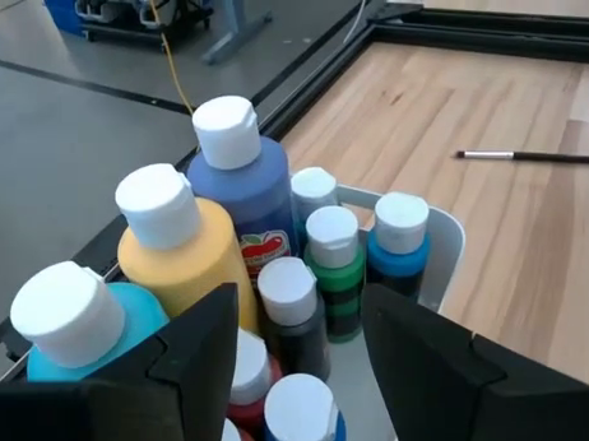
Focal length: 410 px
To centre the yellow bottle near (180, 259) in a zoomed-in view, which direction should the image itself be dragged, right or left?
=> right
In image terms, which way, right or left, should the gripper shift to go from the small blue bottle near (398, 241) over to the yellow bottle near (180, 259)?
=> left
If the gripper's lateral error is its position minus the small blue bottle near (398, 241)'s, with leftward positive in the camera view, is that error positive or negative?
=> positive
